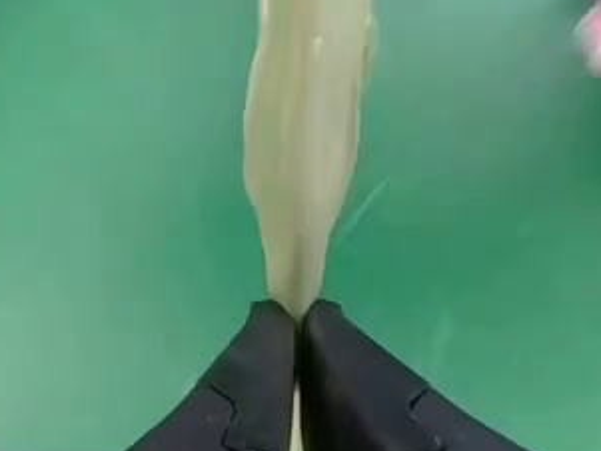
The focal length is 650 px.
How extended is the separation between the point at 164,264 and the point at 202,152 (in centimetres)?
3.0

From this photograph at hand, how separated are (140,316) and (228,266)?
1.05 inches

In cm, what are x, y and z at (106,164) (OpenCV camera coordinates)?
(-4.9, -1.5, 16.0)

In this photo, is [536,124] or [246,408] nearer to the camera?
[246,408]

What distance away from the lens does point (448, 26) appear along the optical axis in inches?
6.17

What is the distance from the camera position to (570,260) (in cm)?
16.4

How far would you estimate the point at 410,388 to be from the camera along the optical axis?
0.07 meters

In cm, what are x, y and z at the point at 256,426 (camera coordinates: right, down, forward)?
(-0.5, 2.0, 6.4)

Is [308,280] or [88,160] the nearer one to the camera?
[308,280]

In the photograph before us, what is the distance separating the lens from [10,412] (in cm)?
16.8

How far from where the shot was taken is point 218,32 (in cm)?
15.6

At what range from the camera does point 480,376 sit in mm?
168

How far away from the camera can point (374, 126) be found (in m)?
0.16

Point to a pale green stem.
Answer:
[304, 74]

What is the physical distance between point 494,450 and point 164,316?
116mm

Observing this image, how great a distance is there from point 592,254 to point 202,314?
97 millimetres

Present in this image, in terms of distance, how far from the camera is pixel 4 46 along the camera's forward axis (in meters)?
0.16

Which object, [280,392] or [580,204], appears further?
[580,204]
